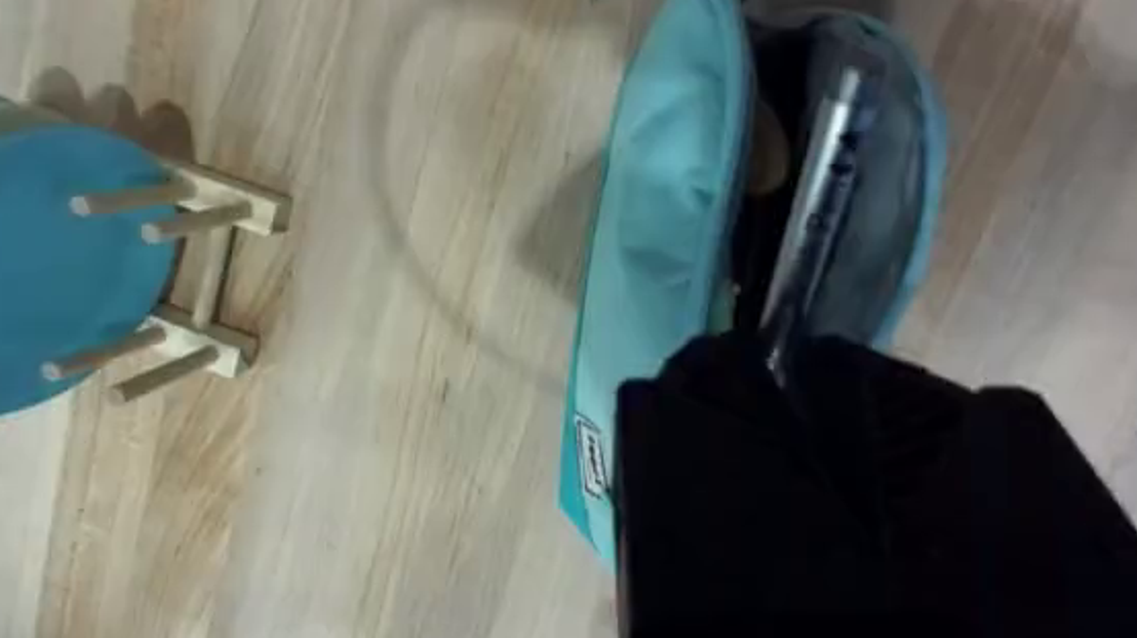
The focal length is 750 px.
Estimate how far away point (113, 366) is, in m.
0.353
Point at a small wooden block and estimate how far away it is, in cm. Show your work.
Pixel: (237, 345)
Endpoints: (146, 322), (251, 362)
Size in pixels = sqrt((251 - 146)^2 + (362 - 322)^2) = 112 px
True size: about 4.7 cm
Distance = focal length * true size / size in pixels = 750 * 4.7 / 112 = 31.5 cm
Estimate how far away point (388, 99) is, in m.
0.313
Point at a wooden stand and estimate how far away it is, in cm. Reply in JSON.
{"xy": [224, 204], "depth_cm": 31.4}
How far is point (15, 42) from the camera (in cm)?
32.3
